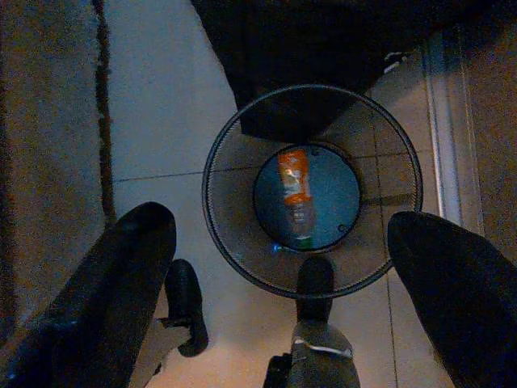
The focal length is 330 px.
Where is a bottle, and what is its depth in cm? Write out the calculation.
Pixel: (293, 162)
Edge pixels: (291, 151), (304, 248)
Span in pixels = sqrt((304 - 291)^2 + (248 - 151)^2) = 98 px
Actual span ≈ 17.9 cm
Depth = focal length * actual span / span in pixels = 330 * 17.9 / 98 = 60.3 cm
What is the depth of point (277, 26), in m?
0.365
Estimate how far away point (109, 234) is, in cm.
8.1
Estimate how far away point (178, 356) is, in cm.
63.5
